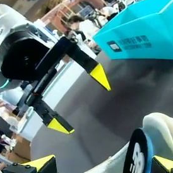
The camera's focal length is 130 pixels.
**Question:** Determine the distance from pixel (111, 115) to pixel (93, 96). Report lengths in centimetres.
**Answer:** 16.6 cm.

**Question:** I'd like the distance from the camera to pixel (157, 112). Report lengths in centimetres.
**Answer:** 24.4 cm.

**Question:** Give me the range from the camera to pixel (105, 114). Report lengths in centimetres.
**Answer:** 37.3 cm.

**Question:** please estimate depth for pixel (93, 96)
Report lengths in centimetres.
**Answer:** 50.4 cm.

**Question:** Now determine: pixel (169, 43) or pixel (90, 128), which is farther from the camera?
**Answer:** Pixel (90, 128).

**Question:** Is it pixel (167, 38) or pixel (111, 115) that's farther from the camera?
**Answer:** Pixel (111, 115).

